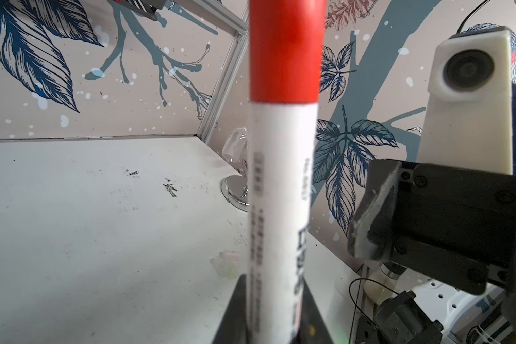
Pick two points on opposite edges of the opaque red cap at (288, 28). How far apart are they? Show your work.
Physical size ≈ 1.4 cm
Endpoints: (250, 28), (324, 28)
Size in pixels = 324 - 250 = 74 px
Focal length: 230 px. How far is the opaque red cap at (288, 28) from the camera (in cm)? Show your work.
Depth = focal length × physical size / size in pixels = 230 × 1.4 / 74 = 4.4 cm
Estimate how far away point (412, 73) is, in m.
0.595
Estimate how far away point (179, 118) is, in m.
0.823
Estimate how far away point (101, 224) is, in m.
0.398
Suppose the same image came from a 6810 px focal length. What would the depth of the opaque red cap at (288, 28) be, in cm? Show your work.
Depth = focal length × physical size / size in pixels = 6810 × 1.4 / 74 = 128.8 cm
